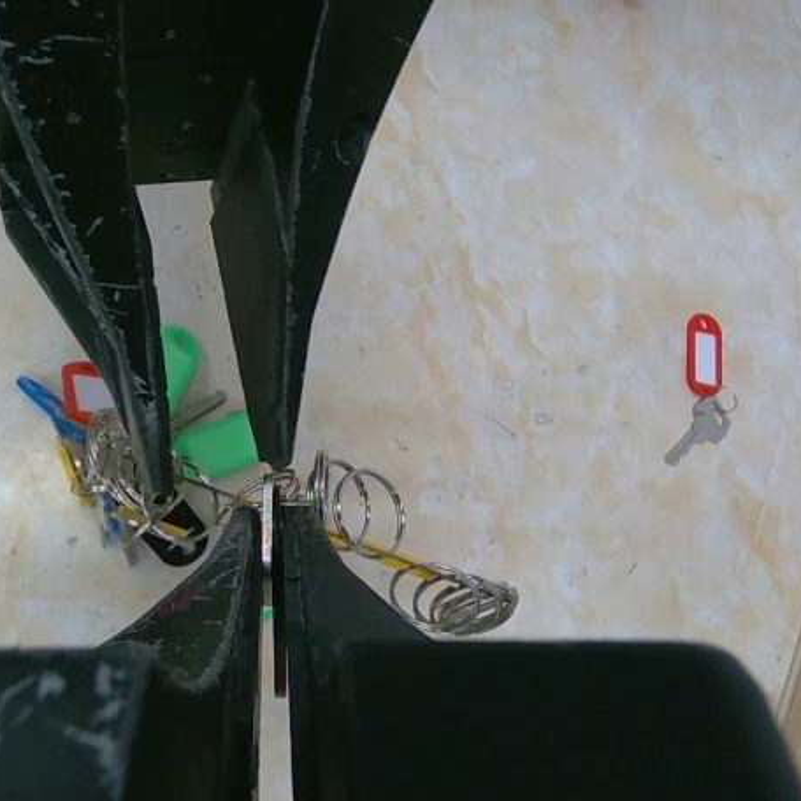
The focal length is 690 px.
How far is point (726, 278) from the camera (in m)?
0.40
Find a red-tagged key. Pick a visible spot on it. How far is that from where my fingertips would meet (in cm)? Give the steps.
Where the fingertips would meet: pixel (282, 521), depth ≈ 14.9 cm
Red-tagged key: pixel (705, 332), depth ≈ 38.7 cm
Ahead = object depth − fingertip depth = 38.7 − 14.9 = 23.8 cm
Right of the fingertips ≈ 23.3 cm
Down from the fingertips ≈ -7.4 cm
Distance = √(ahead² + right² + down²) = √(23.8² + 23.3² + (-7.4)²) = 34.1 cm
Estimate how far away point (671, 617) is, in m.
0.36
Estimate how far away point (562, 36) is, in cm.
38.5
